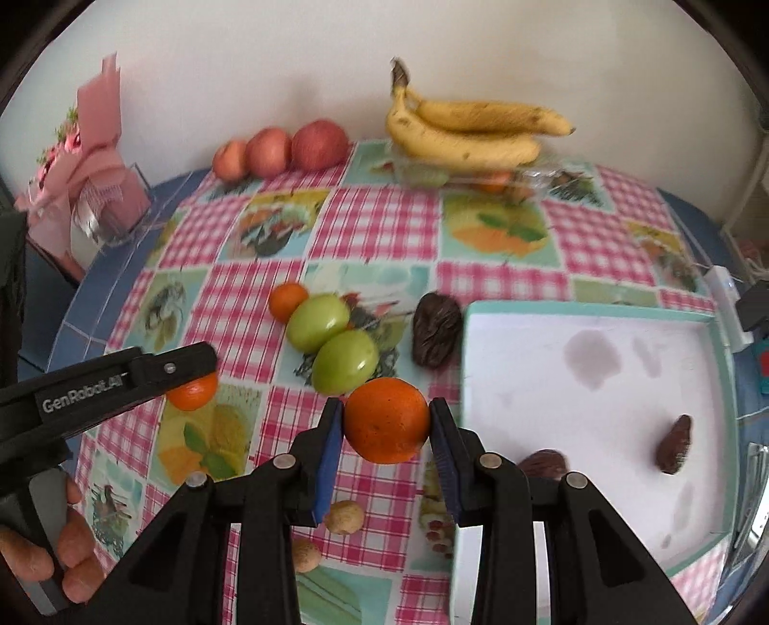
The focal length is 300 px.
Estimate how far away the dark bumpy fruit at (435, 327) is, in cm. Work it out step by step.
Actual span ≈ 5.2 cm
Opposite edges: (426, 366), (444, 295)
Span in the image = √((444 − 426)² + (366 − 295)²) = 73 px
Depth = focal length × actual span / span in the image = 300 × 5.2 / 73 = 21.4 cm
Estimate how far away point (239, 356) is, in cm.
23.8
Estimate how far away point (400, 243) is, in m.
0.26
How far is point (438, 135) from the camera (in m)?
0.24
